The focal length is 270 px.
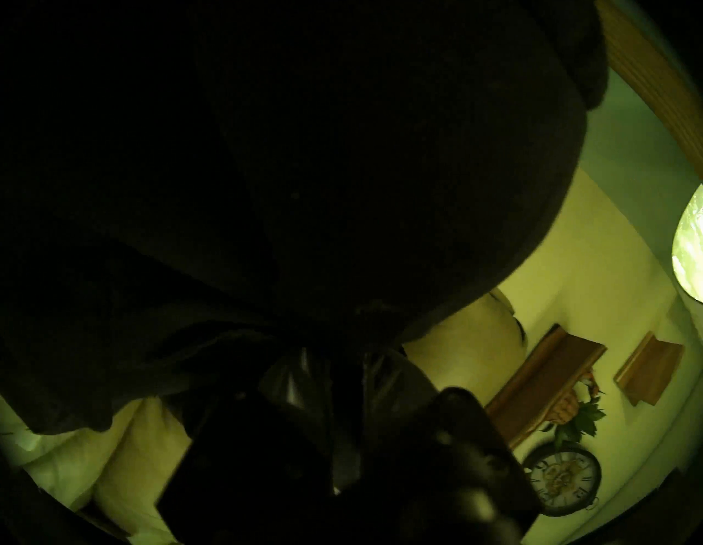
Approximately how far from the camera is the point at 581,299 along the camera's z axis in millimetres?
996

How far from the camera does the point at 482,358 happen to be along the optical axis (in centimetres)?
56.7

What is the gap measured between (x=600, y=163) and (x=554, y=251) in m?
0.412

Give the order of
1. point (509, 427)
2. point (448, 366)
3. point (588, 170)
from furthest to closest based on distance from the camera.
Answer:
point (588, 170)
point (509, 427)
point (448, 366)

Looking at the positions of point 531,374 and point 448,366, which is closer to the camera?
point 448,366

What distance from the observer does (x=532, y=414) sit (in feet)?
2.718

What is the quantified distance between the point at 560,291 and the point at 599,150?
58.3cm

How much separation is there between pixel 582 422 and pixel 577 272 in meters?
0.608

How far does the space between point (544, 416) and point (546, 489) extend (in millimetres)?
590

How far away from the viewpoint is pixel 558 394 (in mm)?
801

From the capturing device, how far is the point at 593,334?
0.987 meters

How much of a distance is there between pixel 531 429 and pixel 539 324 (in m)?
0.427

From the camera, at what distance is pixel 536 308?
102.7 centimetres

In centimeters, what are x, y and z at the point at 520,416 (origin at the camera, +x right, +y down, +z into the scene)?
(62.1, 52.9, 87.1)

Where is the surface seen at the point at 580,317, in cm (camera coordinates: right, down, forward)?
(97.8, 19.6, 99.7)

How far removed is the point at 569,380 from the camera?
2.609 ft

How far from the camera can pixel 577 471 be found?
3.049ft

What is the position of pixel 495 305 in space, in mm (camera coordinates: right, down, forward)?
(341, 80, 602)

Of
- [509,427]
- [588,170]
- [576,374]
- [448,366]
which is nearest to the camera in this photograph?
[448,366]

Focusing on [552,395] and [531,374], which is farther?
[531,374]

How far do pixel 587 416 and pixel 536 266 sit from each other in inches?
25.21

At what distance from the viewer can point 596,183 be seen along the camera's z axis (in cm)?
97.5

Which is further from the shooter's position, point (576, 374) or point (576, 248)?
point (576, 248)
